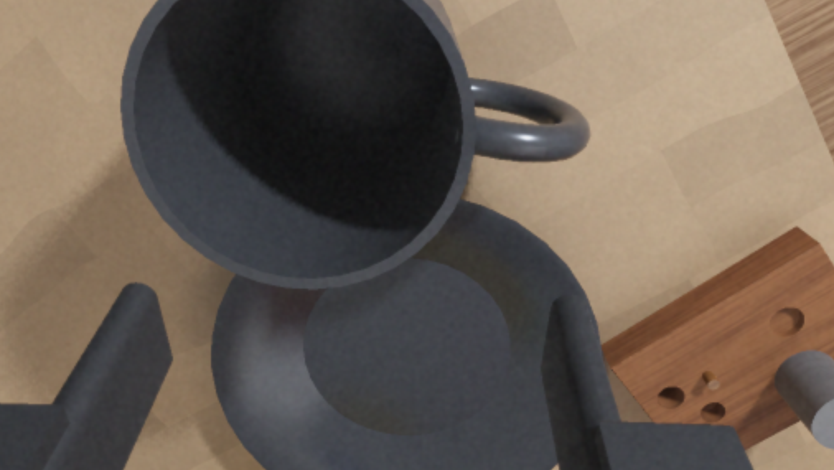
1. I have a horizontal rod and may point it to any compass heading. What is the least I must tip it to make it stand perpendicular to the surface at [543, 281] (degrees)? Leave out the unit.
63
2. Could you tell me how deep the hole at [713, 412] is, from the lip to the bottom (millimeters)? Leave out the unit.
8
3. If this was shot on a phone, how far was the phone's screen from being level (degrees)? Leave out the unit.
24
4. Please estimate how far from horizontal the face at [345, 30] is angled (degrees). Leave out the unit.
0
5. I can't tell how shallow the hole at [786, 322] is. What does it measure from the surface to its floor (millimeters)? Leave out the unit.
4
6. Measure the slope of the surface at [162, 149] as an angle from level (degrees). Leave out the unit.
90
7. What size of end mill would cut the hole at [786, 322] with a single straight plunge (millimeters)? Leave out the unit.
14
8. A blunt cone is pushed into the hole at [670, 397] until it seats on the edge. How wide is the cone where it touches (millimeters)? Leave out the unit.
11
